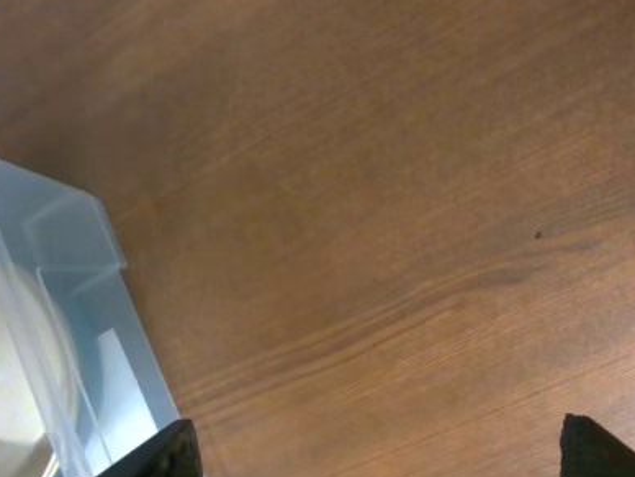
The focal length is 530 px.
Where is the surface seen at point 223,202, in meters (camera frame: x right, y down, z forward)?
(-0.071, -0.027, 0.417)

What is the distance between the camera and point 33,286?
324mm

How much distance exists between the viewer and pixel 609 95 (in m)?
0.341

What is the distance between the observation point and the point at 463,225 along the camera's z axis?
362 millimetres

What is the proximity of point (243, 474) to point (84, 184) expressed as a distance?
264 mm

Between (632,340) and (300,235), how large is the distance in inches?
9.38

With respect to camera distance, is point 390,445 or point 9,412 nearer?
point 390,445

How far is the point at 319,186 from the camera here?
39.5 centimetres

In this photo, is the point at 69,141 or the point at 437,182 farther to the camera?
the point at 69,141

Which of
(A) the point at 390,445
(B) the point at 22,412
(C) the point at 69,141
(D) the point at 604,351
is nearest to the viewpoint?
(D) the point at 604,351

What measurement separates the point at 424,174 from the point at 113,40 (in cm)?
28.3

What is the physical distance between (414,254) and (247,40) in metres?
0.211

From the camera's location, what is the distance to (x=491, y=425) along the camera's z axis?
0.346m

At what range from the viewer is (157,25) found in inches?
17.60

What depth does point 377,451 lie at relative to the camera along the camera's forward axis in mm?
368

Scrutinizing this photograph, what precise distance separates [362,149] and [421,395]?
7.08 inches

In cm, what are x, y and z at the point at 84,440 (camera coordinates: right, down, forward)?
(-12.8, 11.2, 30.3)

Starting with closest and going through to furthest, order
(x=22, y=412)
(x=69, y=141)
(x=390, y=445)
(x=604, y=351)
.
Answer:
(x=604, y=351) → (x=390, y=445) → (x=22, y=412) → (x=69, y=141)

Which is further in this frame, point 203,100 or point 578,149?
point 203,100

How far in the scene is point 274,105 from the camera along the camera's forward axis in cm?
41.1

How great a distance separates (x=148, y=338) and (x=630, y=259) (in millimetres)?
356

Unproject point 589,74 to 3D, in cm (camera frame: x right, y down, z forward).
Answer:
(18.5, -11.1, 34.5)

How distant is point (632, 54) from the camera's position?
33.9 cm
